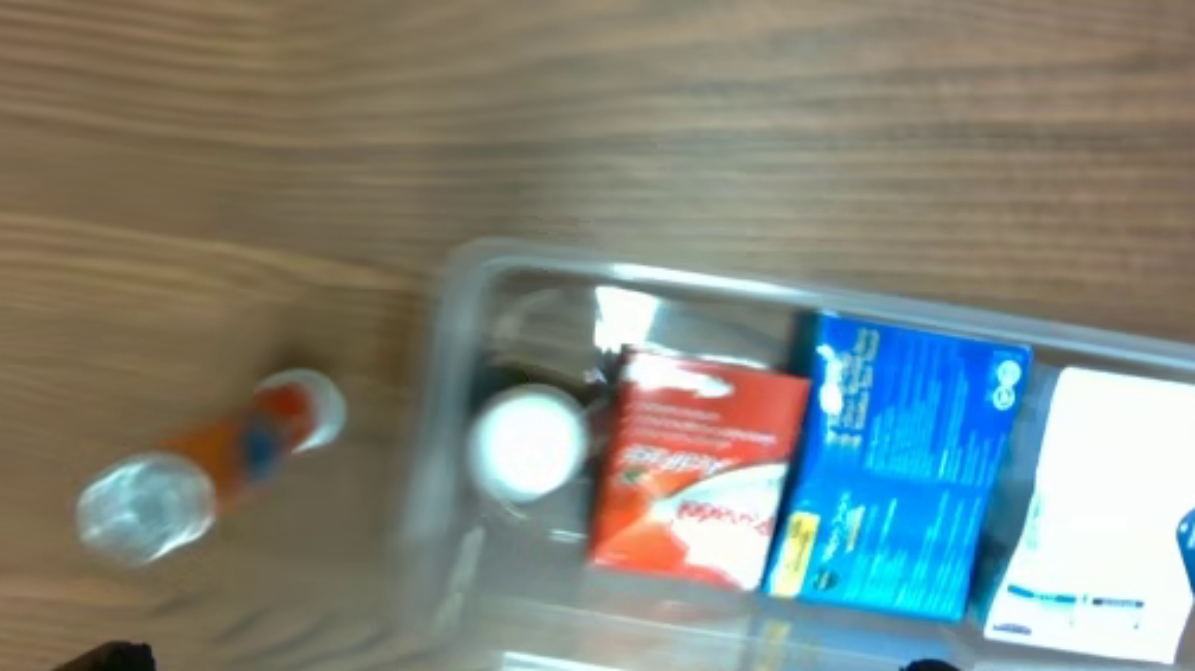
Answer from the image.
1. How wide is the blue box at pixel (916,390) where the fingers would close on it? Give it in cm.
7.5 cm
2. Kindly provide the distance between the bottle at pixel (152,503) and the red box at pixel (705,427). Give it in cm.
19.6 cm
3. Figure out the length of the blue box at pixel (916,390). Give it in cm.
11.1 cm
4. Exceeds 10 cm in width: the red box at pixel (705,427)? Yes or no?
no
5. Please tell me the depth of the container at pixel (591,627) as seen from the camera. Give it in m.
0.353 m
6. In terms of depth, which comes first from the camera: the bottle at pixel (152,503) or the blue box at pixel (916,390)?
the bottle
